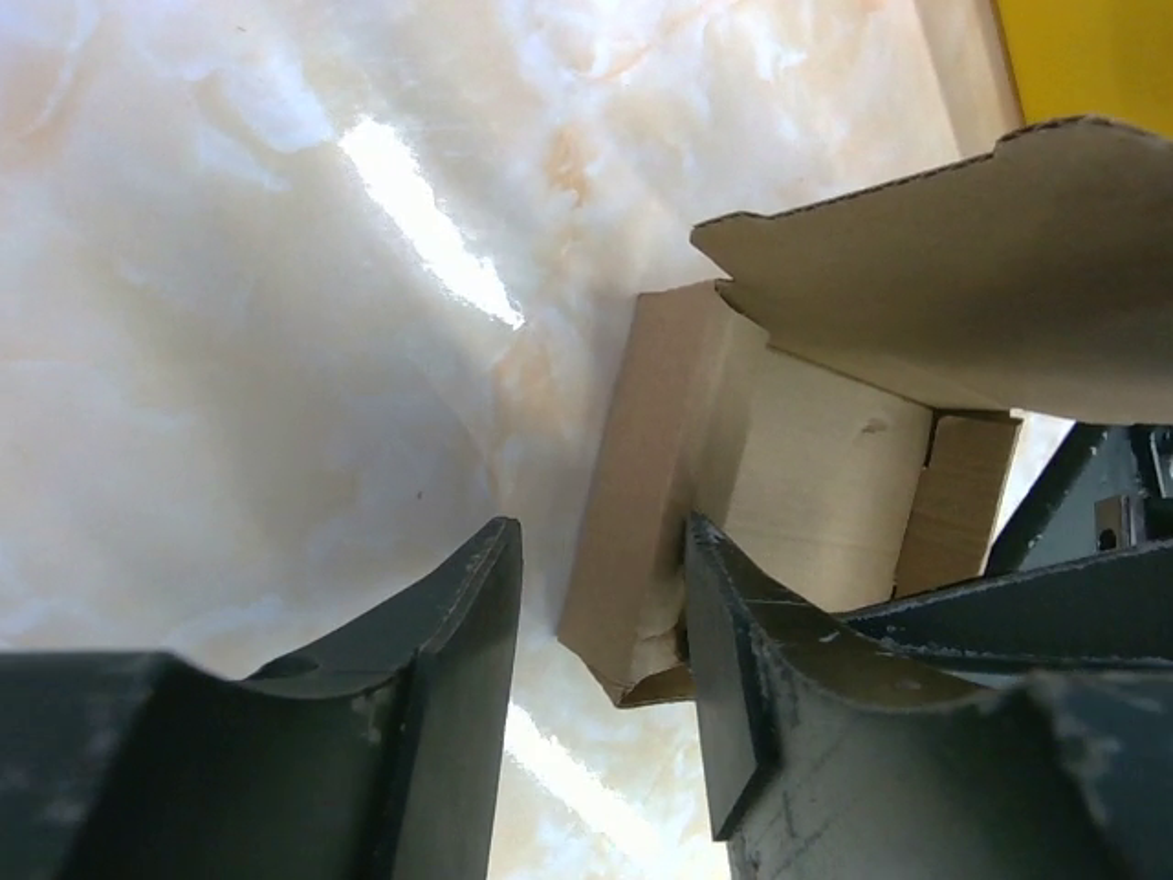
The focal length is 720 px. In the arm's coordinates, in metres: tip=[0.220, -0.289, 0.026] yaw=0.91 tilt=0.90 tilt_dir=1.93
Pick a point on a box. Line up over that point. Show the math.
Box: pixel (816, 398)
Going straight down, the gripper lands at: (564, 518)
Offset right in the picture: about 0.078 m
Offset up in the picture: about 0.023 m
Picture right, in the arm's axes = (cos(yaw), sin(yaw)) = (cos(0.91), sin(0.91)) = (0.614, 0.790)
Picture up, in the arm's axes = (-sin(yaw), cos(yaw)) = (-0.790, 0.614)
Move = offset right * picture right + offset up * picture up = 0.078 * (0.614, 0.790) + 0.023 * (-0.790, 0.614) = (0.030, 0.076) m
New position = tip + move = (0.220, -0.289) + (0.030, 0.076) = (0.250, -0.213) m
Distance to move = sqrt(0.030^2 + 0.076^2) = 0.082 m
Lined up before the move (within 0.02 m)? 0.082 >= 0.02, so no
